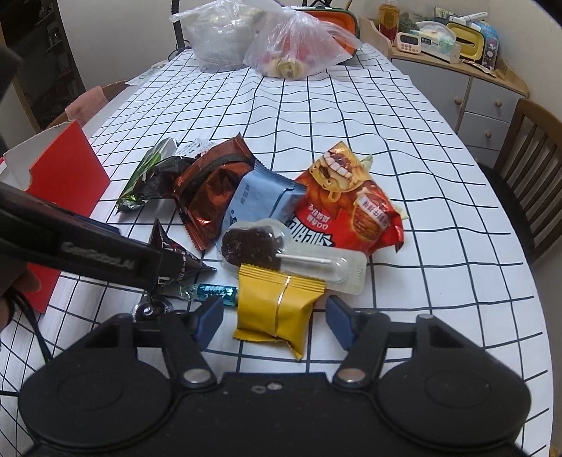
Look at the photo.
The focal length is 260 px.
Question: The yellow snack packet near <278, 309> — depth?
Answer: 15.1 centimetres

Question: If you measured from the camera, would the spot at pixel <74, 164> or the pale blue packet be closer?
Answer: the pale blue packet

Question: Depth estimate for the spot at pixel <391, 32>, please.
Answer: 53.8 centimetres

